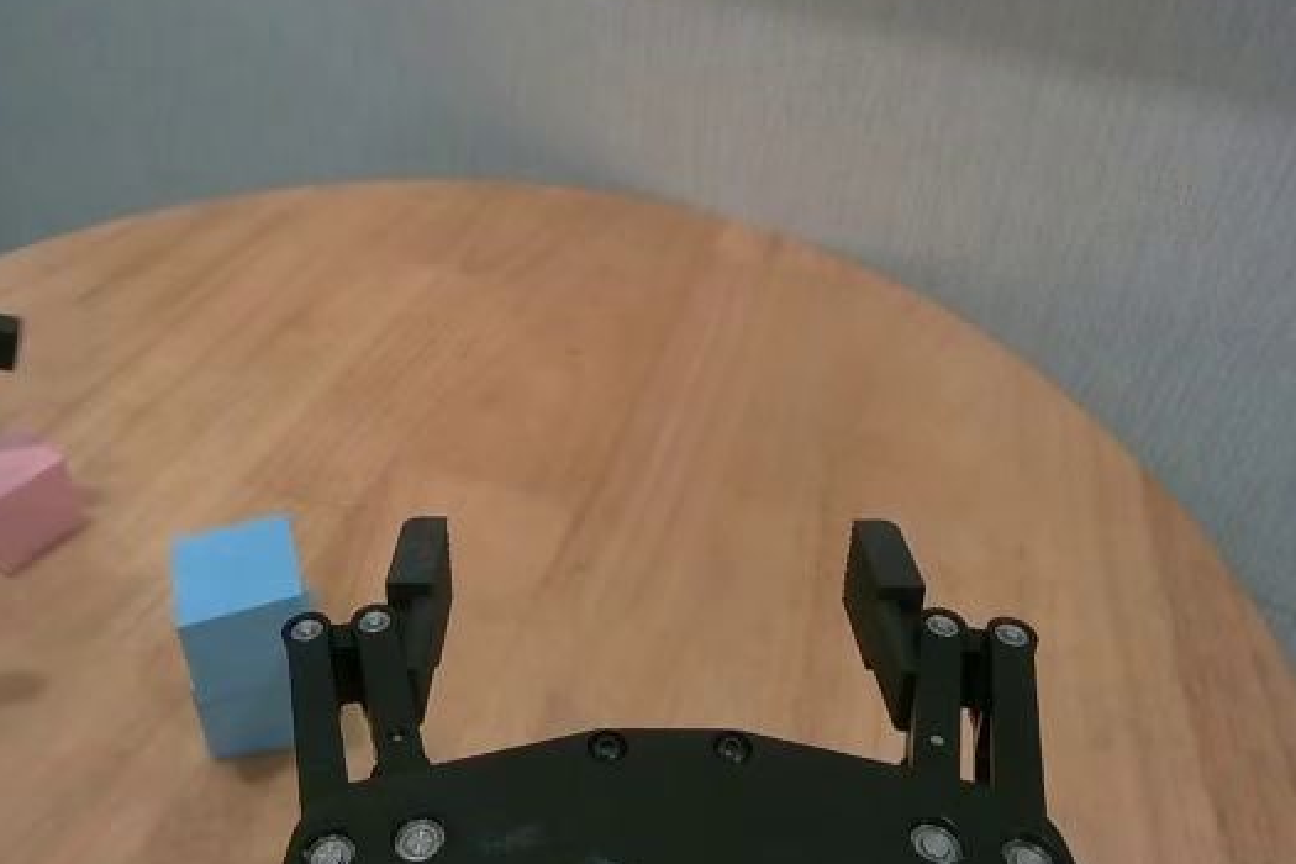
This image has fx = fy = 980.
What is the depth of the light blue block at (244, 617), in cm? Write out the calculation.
Real size ≈ 4.3 cm
Opposite edges: (223, 527), (261, 688)
Size in the image = √((261 − 223)² + (688 − 527)²) = 165 px
Depth = focal length × real size ÷ size in the image = 980 × 4.3 ÷ 165 = 25.5 cm
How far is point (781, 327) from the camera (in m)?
0.452
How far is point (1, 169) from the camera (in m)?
1.043
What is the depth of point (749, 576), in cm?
32.5
